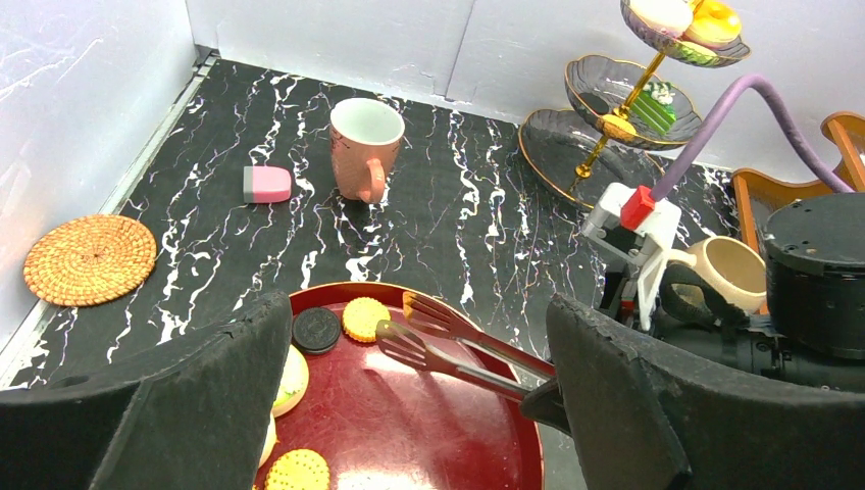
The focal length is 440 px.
Input: Is the yellow cookie at <364, 311> narrow enough for the robot's fingers, which open to 0.01 metres? (yes/no)
Output: No.
Input: On screen, is the yellow cookie at <364, 311> positioned down or up compared with the red tray at <409, 431>?
Output: Up.
Input: Which way does the red tray at <409, 431> have to go in the picture to reach the black cookie at <316, 327>? Up or down?
Output: Up.
